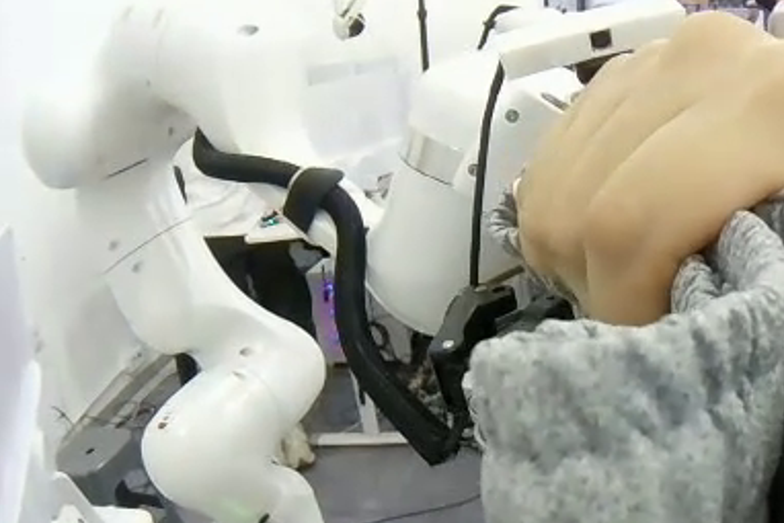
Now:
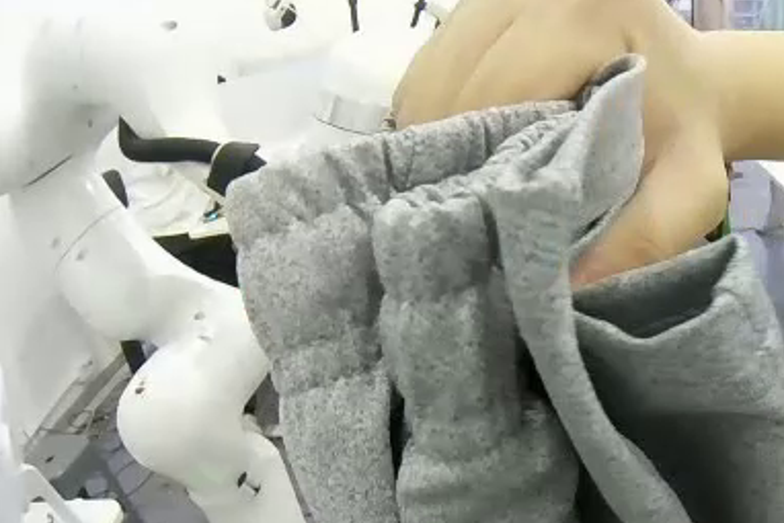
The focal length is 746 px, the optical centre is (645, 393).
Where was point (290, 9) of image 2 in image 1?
[358, 18]
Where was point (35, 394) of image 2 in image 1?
[82, 382]
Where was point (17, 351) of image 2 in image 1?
[66, 335]
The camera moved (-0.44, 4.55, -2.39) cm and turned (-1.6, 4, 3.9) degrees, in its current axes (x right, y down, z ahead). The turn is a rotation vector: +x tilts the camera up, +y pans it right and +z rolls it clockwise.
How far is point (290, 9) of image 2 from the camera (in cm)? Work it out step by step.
Same point in image 1: (358, 18)
Lens distortion: too large to triangulate
Depth by eye ≈ 203.2 cm
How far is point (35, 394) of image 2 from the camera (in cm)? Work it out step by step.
Same point in image 1: (82, 382)
Lens distortion: too large to triangulate
Depth by eye ≈ 228.1 cm
